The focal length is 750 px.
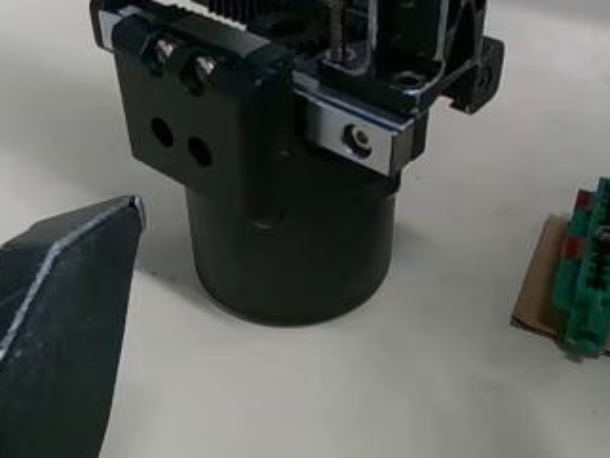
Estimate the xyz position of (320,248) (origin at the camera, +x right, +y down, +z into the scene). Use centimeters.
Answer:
(0.3, 0.3, 14.8)

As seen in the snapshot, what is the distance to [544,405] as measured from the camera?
0.481 feet

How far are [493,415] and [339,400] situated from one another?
0.030 m

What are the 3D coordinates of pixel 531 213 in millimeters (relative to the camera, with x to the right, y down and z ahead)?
(57, -4, 190)

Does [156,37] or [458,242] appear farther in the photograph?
[458,242]

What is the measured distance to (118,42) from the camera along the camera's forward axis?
0.131m

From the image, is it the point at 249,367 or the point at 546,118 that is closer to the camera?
the point at 249,367

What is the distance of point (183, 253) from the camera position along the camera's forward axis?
0.182m

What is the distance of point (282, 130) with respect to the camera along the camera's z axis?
0.123 m

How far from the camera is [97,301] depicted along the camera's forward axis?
0.086 metres

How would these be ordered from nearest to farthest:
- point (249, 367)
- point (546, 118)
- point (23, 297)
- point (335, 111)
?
1. point (23, 297)
2. point (335, 111)
3. point (249, 367)
4. point (546, 118)

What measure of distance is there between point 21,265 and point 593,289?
121 mm

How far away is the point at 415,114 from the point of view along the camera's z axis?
11.7cm

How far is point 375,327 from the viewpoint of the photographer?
16.3cm

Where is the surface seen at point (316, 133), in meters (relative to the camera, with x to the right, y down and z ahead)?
(0.002, -0.016, 0.122)

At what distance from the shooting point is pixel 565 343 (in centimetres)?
15.9

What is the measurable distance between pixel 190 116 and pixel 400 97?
0.035 metres

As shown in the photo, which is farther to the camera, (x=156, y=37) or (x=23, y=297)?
(x=156, y=37)

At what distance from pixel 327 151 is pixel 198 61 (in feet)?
0.089

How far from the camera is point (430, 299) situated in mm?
169

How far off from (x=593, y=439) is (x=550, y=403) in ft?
0.034

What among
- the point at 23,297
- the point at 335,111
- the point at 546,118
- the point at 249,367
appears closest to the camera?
the point at 23,297

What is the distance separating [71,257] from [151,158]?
6.6 centimetres
